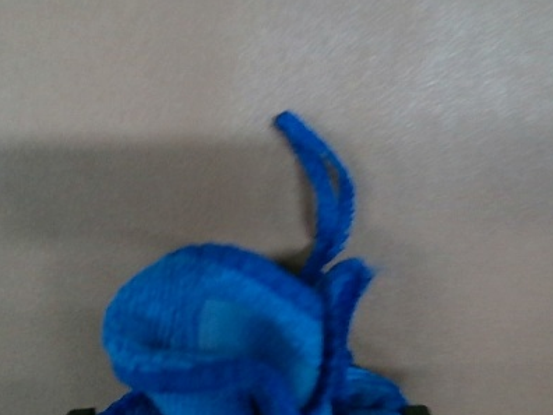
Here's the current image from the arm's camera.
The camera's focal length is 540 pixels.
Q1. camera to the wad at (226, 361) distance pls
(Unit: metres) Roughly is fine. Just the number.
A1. 0.12

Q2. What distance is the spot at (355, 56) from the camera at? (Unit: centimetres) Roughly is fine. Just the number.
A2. 15

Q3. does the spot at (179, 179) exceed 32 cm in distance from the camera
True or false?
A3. false

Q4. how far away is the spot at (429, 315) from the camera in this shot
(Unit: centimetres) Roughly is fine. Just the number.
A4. 16

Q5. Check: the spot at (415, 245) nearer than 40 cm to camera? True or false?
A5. true

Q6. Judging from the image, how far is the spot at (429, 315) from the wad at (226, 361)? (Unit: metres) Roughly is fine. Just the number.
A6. 0.07

